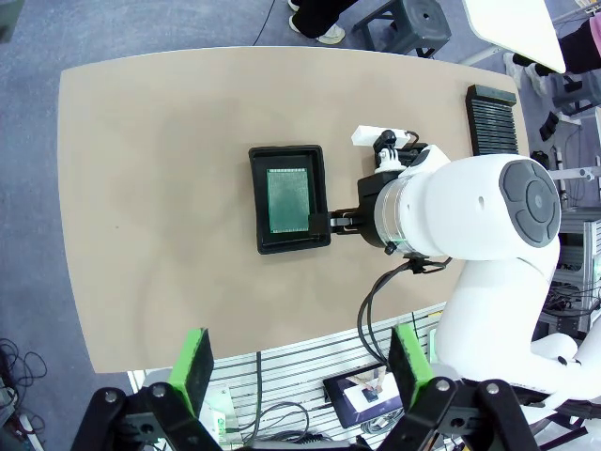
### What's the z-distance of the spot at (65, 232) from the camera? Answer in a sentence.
The z-distance from the camera to the spot at (65, 232) is 20.2 inches.

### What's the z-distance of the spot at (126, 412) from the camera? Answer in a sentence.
The z-distance from the camera to the spot at (126, 412) is 3.3 inches.

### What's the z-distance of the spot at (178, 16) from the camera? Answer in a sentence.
The z-distance from the camera to the spot at (178, 16) is 52.1 inches.

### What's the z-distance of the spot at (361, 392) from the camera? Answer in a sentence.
The z-distance from the camera to the spot at (361, 392) is 31.0 inches.

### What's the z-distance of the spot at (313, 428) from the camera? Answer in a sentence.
The z-distance from the camera to the spot at (313, 428) is 32.4 inches.

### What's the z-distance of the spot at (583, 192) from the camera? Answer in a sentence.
The z-distance from the camera to the spot at (583, 192) is 88.6 inches.

